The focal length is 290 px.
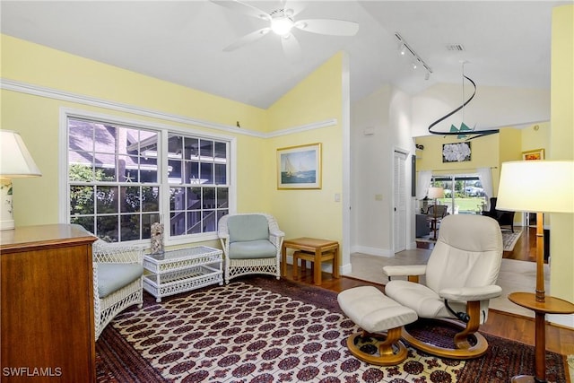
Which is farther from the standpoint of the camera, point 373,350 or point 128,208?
point 128,208

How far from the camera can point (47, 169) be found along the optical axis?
294cm

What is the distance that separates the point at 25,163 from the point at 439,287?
10.3ft

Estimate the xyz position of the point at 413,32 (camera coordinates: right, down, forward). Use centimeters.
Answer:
(156, -195, 357)

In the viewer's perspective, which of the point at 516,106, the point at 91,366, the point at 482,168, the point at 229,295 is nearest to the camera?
the point at 91,366

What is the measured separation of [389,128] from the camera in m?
5.32

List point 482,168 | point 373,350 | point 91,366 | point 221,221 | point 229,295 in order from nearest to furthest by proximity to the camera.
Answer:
point 91,366
point 373,350
point 229,295
point 221,221
point 482,168

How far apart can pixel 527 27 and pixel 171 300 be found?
464 cm

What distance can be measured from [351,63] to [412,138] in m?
2.60

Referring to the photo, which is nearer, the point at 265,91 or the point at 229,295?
the point at 229,295

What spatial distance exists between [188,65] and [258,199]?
2328 millimetres

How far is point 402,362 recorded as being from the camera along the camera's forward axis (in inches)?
79.8

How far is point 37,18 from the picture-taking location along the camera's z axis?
2.61m

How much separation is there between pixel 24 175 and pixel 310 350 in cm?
219

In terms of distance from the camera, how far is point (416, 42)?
3.84m

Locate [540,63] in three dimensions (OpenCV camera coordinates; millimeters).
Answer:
(3206, -1623, 3668)

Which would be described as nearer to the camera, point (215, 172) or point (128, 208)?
point (128, 208)

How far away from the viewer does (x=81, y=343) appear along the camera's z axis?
4.92 feet

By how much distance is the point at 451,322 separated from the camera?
2609 millimetres

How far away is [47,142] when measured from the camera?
294cm

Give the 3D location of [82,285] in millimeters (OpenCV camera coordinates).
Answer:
(-1060, 487, 1499)

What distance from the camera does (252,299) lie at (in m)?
3.21

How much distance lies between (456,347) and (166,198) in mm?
3524
